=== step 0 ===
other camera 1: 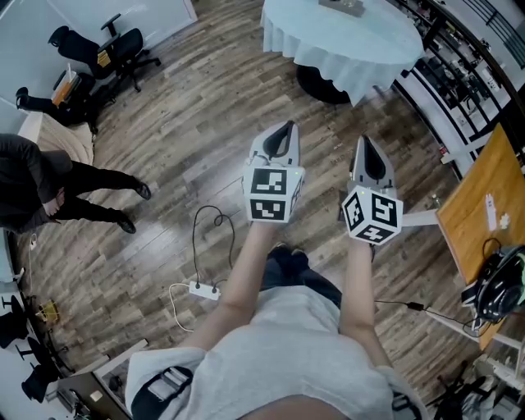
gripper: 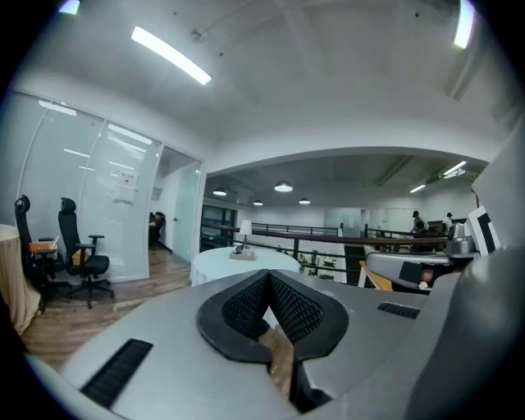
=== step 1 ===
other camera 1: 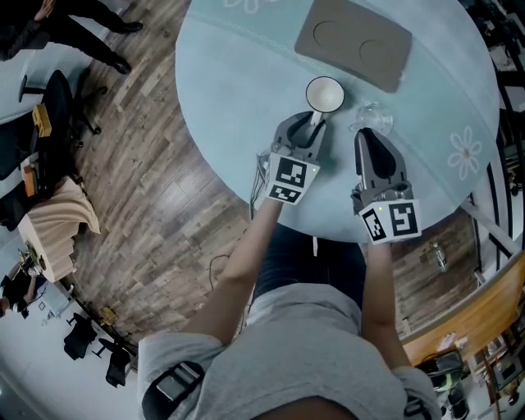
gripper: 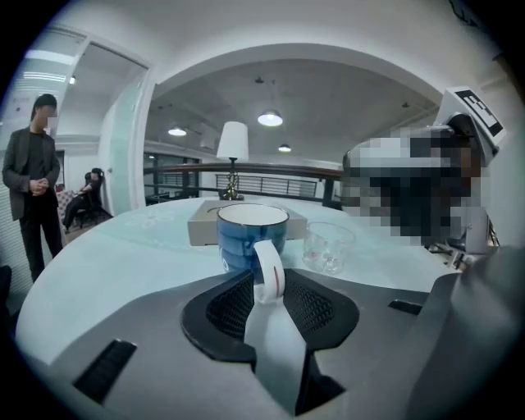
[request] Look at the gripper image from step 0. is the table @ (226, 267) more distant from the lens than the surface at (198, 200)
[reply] No
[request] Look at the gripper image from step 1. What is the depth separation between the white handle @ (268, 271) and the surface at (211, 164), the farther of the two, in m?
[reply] 0.90 metres
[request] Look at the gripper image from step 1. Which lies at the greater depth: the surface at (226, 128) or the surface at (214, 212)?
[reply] The surface at (226, 128)
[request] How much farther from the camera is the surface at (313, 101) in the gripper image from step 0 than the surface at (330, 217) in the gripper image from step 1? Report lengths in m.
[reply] 1.11 metres
